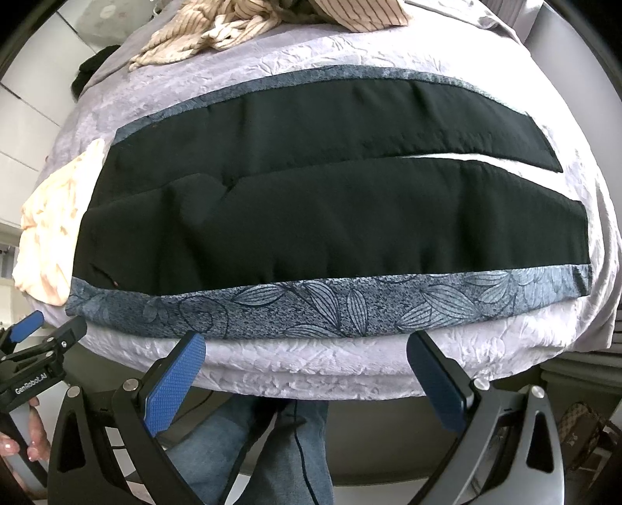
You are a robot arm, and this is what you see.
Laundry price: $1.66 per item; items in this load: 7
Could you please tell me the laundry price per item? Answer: $1.66 per item
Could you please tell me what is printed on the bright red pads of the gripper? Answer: The gripper's pads are actually blue rather than red, and I can't see any printing on them.
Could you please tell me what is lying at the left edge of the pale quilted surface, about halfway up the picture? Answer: It is a piece of light peach or cream-coloured fabric.
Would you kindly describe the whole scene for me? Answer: A wide-angle view looks down on a pale, quilted surface like a bed, with a dark garment that looks like trousers spread across it. Other fabrics lie around the edges, and a person in jeans stands at the near side. Black gripper jaws with blue pads reach in from the bottom of the picture.
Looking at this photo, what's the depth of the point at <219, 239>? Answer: 193 millimetres
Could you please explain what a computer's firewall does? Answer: A firewall monitors network traffic and blocks connections that its rules do not allow.
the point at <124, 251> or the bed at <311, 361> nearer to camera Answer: the bed at <311, 361>
